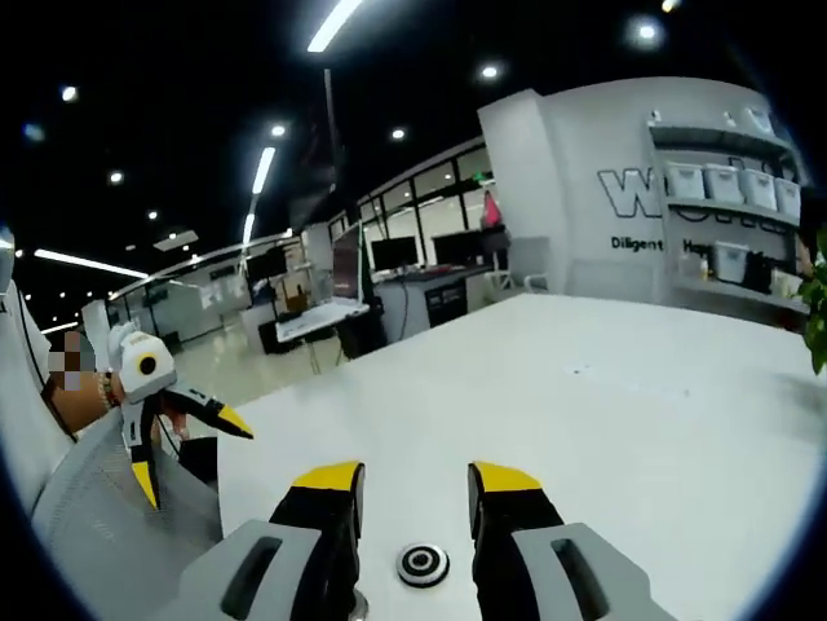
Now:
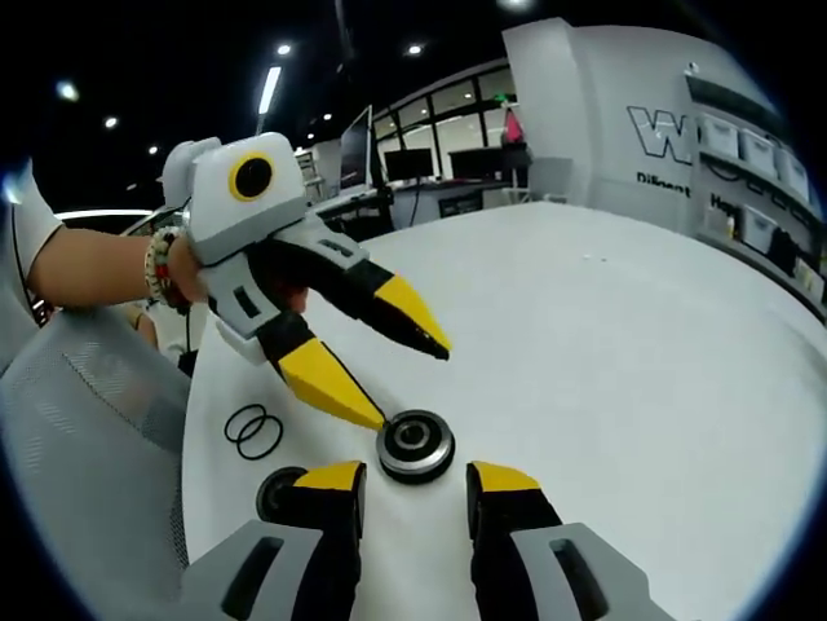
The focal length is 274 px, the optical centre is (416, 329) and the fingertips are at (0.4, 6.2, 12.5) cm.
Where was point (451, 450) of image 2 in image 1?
[447, 564]
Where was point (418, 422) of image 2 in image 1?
[423, 551]
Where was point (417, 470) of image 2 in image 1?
[425, 580]
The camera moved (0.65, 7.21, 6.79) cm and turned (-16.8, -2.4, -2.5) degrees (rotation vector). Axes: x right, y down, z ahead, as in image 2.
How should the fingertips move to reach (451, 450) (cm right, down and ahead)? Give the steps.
In image 1: (447, 564)
Lens distortion: too large to triangulate
Depth by eye ~ 13.4 cm
Right of the camera ~ 1.8 cm
Down from the camera ~ 6.4 cm
Offset = (right, down, depth) - fingertips = (1.8, 6.4, 13.4) - (0.4, 6.2, 12.5) = (1.4, 0.2, 0.9) cm
If I closed now, would that point be between the fingertips? maybe
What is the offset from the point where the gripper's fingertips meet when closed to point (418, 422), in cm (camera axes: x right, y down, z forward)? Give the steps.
In image 1: (423, 551)
Lens distortion: too large to triangulate
Depth by eye ~ 14.5 cm
Right of the camera ~ 0.1 cm
Down from the camera ~ 5.1 cm
Offset = (right, down, depth) - fingertips = (0.1, 5.1, 14.5) - (0.4, 6.2, 12.5) = (-0.3, -1.1, 2.0) cm
If I closed now, would that point be between the fingertips? no
